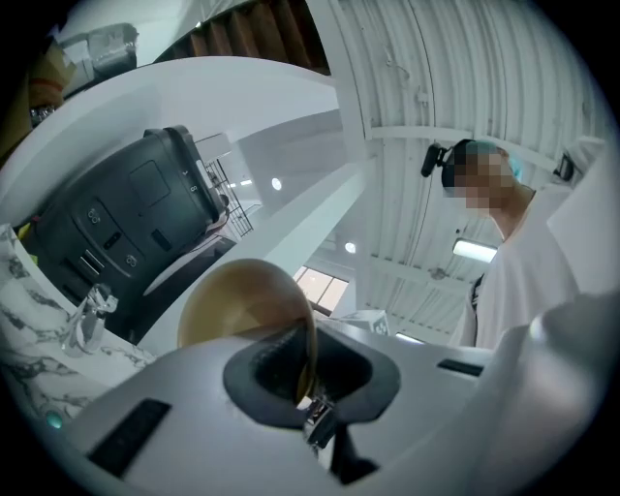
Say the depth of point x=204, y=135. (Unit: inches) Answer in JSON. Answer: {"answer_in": 45.2}
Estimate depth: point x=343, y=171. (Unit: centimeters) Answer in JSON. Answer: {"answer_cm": 114.1}
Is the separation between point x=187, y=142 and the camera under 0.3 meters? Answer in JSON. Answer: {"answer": false}
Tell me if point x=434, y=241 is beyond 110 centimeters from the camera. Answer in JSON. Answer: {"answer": true}
